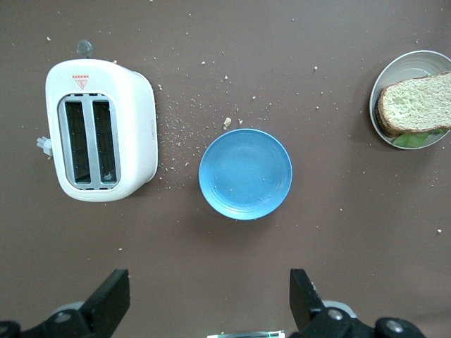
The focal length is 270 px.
**Measured from the camera, what are the coordinates of the bread along x right, y down, z forward? Please use meters.**
(0.376, -0.134, 0.551)

